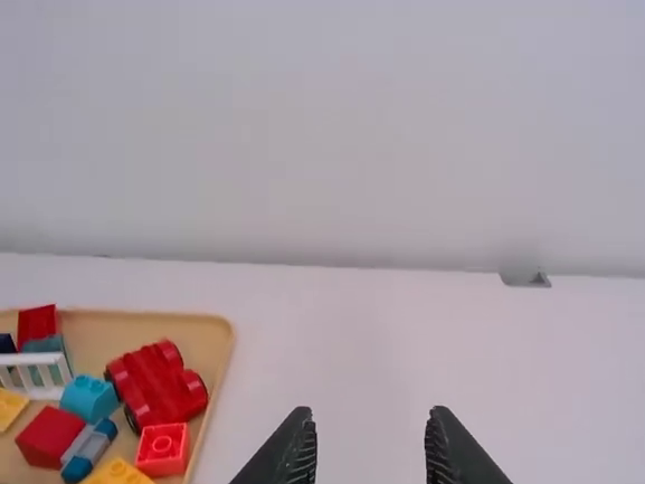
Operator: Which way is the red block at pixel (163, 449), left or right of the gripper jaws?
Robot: left
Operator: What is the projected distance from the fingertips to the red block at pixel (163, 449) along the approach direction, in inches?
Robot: 6.3 in
